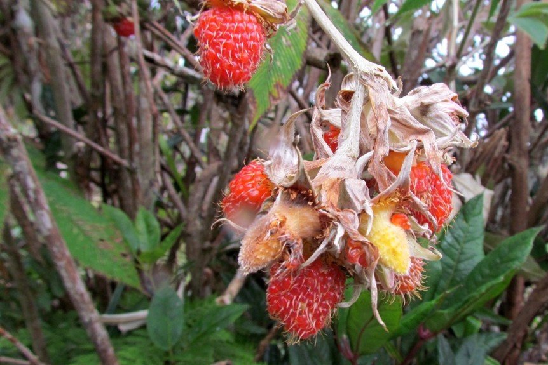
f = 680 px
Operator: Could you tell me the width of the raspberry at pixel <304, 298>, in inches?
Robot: 0.8 in
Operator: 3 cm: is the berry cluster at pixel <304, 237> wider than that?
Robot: Yep
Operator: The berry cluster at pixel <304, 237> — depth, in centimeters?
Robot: 16.6 cm
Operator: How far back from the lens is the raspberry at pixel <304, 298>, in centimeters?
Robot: 16.8 cm
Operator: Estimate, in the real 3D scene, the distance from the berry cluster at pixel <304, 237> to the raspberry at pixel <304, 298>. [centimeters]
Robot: 1.5 cm
